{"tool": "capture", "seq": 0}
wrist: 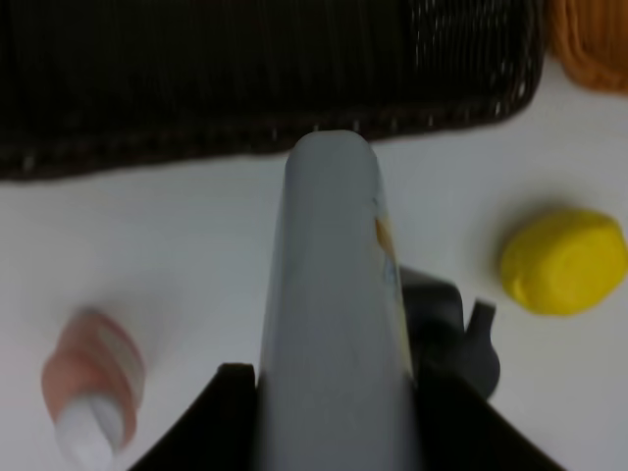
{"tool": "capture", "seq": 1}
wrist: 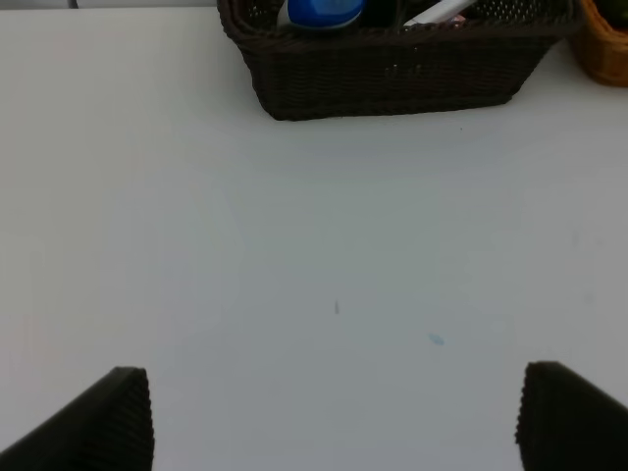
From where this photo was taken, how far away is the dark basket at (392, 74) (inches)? 19.6 in
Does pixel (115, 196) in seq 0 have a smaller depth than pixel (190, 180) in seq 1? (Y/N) Y
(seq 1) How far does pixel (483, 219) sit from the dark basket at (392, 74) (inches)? 5.6 in
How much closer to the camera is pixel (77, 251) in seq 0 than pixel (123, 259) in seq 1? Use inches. 3.9 in
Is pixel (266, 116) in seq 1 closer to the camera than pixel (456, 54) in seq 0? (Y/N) N
